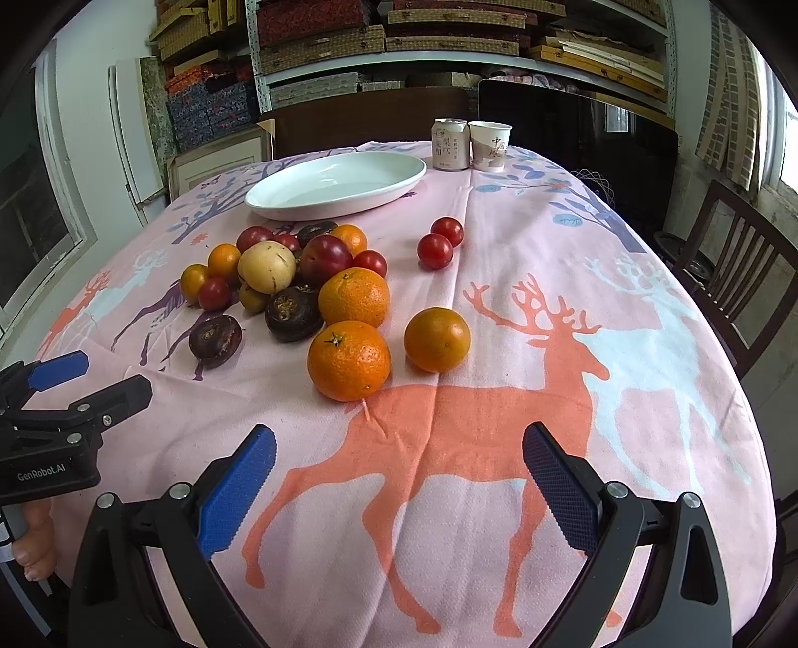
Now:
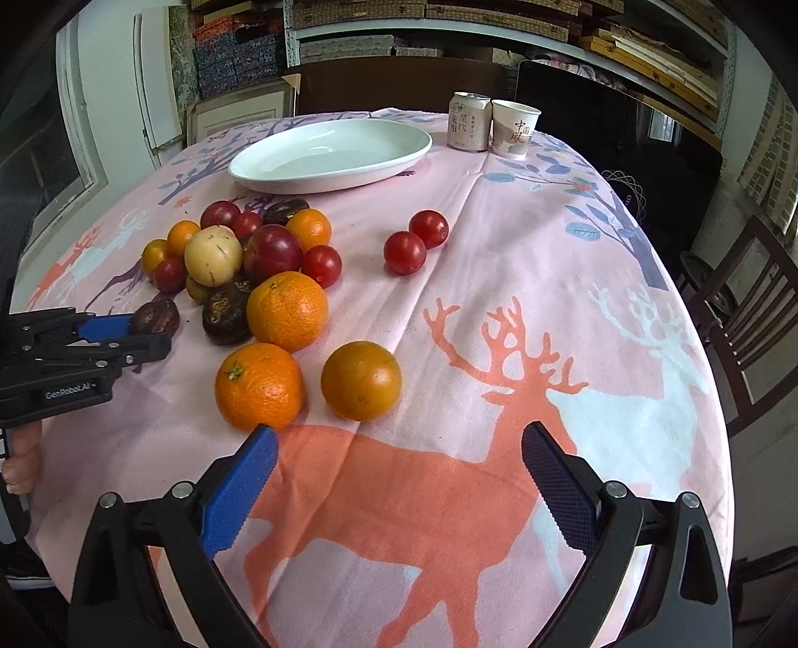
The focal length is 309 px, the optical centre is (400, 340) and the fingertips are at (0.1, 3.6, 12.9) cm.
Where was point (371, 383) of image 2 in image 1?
[452, 334]
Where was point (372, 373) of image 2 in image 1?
[450, 327]
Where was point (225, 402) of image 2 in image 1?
[326, 369]
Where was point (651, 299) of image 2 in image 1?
[633, 261]
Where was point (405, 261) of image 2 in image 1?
[439, 257]
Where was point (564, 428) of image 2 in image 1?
[594, 357]
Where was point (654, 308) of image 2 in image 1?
[637, 267]
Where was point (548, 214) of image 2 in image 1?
[536, 211]
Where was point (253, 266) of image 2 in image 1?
[312, 270]
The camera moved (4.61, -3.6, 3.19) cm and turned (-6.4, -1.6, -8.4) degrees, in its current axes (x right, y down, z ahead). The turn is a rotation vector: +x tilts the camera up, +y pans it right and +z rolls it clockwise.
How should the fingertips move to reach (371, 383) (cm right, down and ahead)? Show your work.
In image 1: (452, 334)
Lens distortion: small
Without the rotation = (452, 334) rotated by (6.4, 1.6, 8.4) degrees = (464, 308)
Disparity in x = 464 - 371 = 93 px
Pixels from centre = 464 - 400 = 64 px
Depth = (focal length × move right - pixels from centre × move ahead) / disparity = (309 × 4.61 - 64 × 3.19) / 93 = (1424.49 - 204.16) / 93 = 1220.33 / 93 = 13.1 cm
Right of the camera = (x - centre x) × depth / focal length = (371 - 400) × 13.1 / 309 = -1.2 cm
Down from the camera = (y - centre y) × depth / focal length = (383 - 340) × 13.1 / 309 = 1.8 cm
From the fingertips = (right, down, depth) - fingertips = (-1.2, 1.8, 13.1) - (0.1, 3.6, 12.9) = (-1.3, -1.8, 0.2) cm
Between the fingers? maybe
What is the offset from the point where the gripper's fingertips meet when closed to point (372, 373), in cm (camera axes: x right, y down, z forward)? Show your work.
In image 1: (450, 327)
Lens distortion: small
Without the rotation = (450, 327) rotated by (6.4, 1.6, 8.4) degrees = (463, 300)
Disparity in x = 463 - 372 = 91 px
Pixels from centre = 463 - 400 = 63 px
Depth = (focal length × move right - pixels from centre × move ahead) / disparity = (309 × 4.61 - 63 × 3.19) / 91 = (1424.49 - 200.97) / 91 = 1223.52 / 91 = 13.4 cm
Right of the camera = (x - centre x) × depth / focal length = (372 - 400) × 13.4 / 309 = -1.2 cm
Down from the camera = (y - centre y) × depth / focal length = (373 - 340) × 13.4 / 309 = 1.4 cm
From the fingertips = (right, down, depth) - fingertips = (-1.2, 1.4, 13.4) - (0.1, 3.6, 12.9) = (-1.3, -2.2, 0.5) cm
Between the fingers? no
